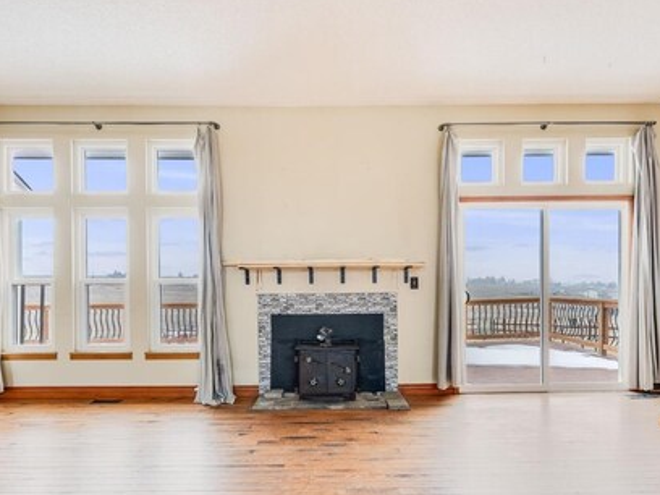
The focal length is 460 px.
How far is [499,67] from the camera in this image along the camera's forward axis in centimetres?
464

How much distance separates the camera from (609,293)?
17.4 ft

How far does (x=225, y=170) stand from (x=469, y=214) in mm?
2799

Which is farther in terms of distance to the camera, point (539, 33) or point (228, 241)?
point (228, 241)

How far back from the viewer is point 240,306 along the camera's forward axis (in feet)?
16.8

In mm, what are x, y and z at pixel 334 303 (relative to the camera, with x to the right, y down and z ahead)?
(46, 632, 5110)

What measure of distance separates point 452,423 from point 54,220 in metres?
4.73

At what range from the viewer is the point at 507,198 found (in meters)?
5.24

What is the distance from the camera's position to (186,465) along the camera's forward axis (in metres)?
3.04

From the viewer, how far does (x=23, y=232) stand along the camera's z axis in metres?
5.35

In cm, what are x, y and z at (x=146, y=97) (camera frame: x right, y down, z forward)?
(-198, -160, 516)

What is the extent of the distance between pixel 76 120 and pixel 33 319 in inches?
90.2

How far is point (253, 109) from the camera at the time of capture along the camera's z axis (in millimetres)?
5283

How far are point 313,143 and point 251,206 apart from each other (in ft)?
3.22

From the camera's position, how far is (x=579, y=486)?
2.64 m

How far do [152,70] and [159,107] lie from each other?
645 mm

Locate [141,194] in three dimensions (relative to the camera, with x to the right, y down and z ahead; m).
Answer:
(-2.11, -0.57, 5.27)

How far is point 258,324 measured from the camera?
5.10m

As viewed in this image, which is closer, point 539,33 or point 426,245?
point 539,33

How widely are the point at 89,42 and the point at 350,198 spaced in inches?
112

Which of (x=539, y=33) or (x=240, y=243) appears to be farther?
(x=240, y=243)
